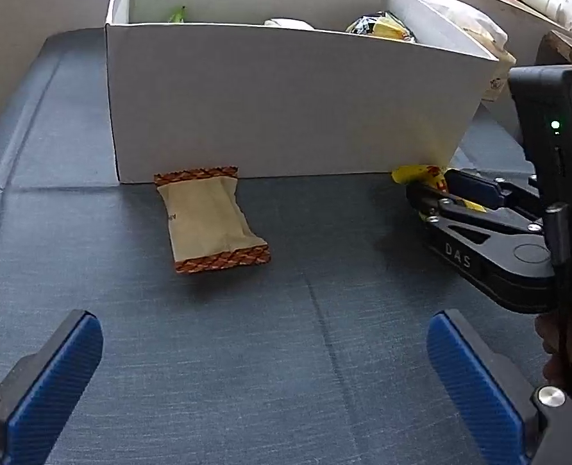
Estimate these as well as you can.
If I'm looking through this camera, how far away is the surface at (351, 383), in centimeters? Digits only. 20.6
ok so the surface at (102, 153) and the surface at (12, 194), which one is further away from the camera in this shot surface at (102, 153)
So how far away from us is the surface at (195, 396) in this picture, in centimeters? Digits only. 18.5
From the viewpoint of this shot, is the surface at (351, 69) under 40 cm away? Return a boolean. true
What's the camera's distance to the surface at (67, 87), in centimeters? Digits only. 32.8
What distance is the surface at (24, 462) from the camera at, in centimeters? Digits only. 6.0
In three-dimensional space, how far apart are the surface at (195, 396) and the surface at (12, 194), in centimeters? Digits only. 19.4
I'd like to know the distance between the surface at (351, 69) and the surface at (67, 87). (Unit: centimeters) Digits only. 27.8
